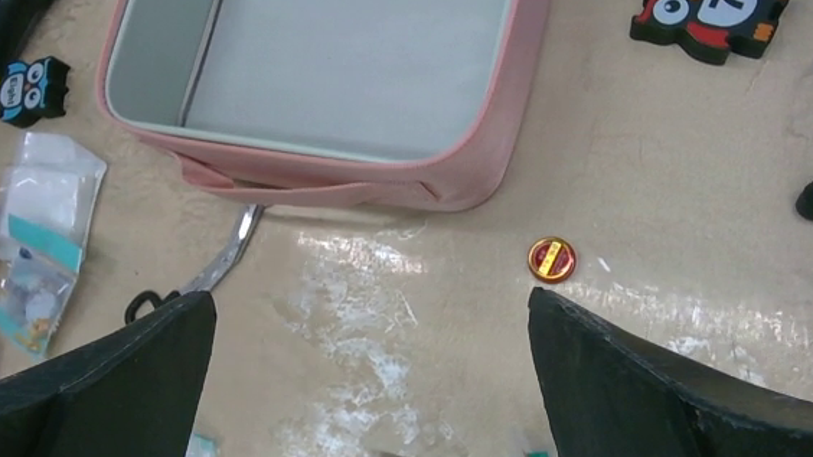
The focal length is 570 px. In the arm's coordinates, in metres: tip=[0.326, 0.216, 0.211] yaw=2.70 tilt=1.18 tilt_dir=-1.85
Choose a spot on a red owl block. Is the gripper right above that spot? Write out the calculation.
Red owl block: pixel (718, 9)
Where the gripper would land: (490, 352)
Offset right in the image ≈ 0.136 m
Offset up in the image ≈ 0.176 m
Image right, in the arm's axes = (cos(yaw), sin(yaw)) = (cos(2.70), sin(2.70)) = (-0.904, 0.427)
Image up, in the arm's axes = (-sin(yaw), cos(yaw)) = (-0.427, -0.904)
Move = offset right × image right + offset up × image up = 0.136 × (-0.904, 0.427) + 0.176 × (-0.427, -0.904) = (-0.198, -0.101) m
Goal = tip + move = (0.326, 0.216) + (-0.198, -0.101) = (0.128, 0.115) m
Length of the move = √((-0.198)² + (-0.101)²) = 0.222 m
Lined up (within 0.02 m)? 0.222 ≥ 0.02, so no
